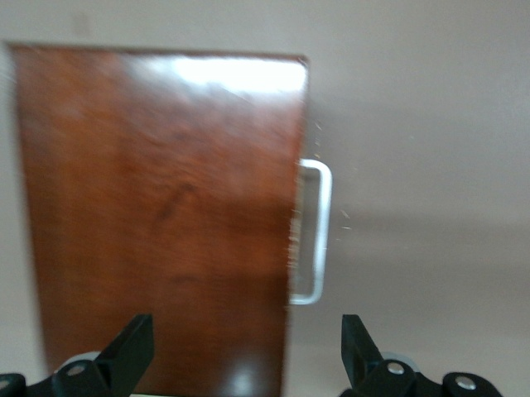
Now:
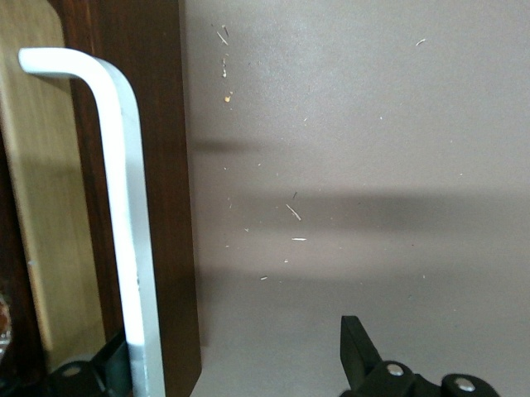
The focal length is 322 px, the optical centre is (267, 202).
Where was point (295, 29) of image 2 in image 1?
[353, 124]
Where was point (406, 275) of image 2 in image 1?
[397, 246]
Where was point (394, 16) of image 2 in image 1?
[399, 124]
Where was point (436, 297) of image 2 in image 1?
[410, 258]
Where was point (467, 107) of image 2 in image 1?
[429, 167]
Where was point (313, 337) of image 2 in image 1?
[347, 280]
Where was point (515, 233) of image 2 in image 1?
[447, 226]
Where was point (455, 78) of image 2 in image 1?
[424, 153]
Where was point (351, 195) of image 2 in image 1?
[373, 205]
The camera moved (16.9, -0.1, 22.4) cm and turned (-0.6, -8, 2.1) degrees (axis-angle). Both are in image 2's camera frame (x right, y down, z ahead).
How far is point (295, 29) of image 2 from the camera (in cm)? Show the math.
Same point in image 1: (353, 124)
Lens distortion: small
With the camera's turn undone = (353, 124) rotated by (0.6, 8, -2.1) degrees = (400, 112)
Disparity in x = 400 - 295 = 105 px
Pixels from centre = 400 - 267 = 133 px
Depth = (focal length × move right - pixels from centre × move ahead) / disparity = (322 × 16.9 - 133 × 22.4) / 105 = (5441.8 - 2979.2) / 105 = 2462.6 / 105 = 23.5 cm
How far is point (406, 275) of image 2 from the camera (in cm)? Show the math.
Same point in image 1: (397, 246)
Lens distortion: small
With the camera's turn undone = (397, 246) rotated by (0.6, 8, -2.1) degrees = (454, 240)
Disparity in x = 454 - 406 = 48 px
Pixels from centre = 454 - 267 = 187 px
Depth = (focal length × move right - pixels from centre × move ahead) / disparity = (322 × 16.9 - 187 × 22.4) / 48 = (5441.8 - 4188.8) / 48 = 1253 / 48 = 26.1 cm
